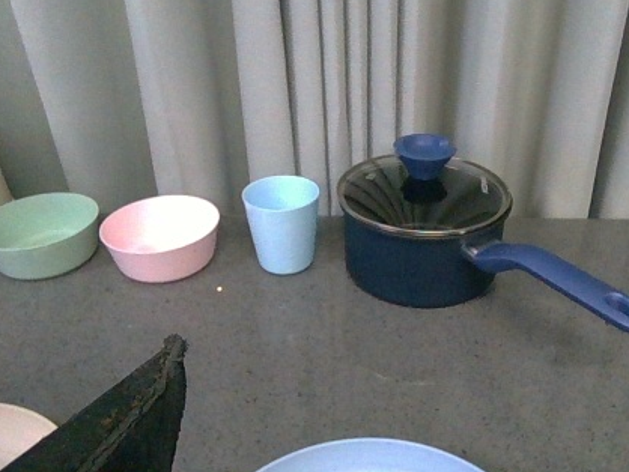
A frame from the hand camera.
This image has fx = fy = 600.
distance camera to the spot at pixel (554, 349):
19.6 inches
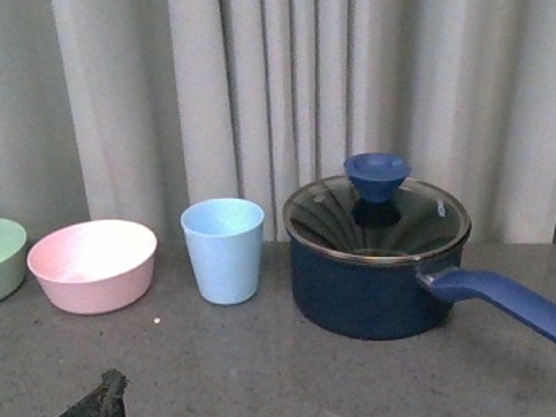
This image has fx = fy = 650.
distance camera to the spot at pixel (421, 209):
23.1 inches
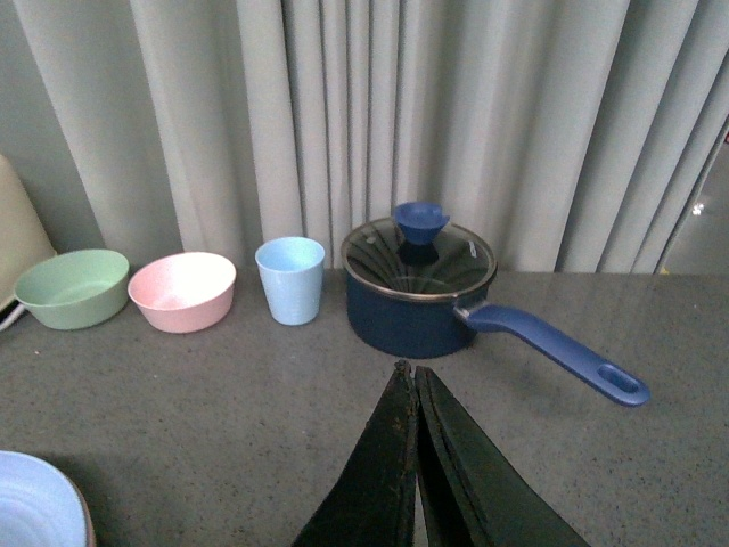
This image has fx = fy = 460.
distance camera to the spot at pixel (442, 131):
22.0 inches
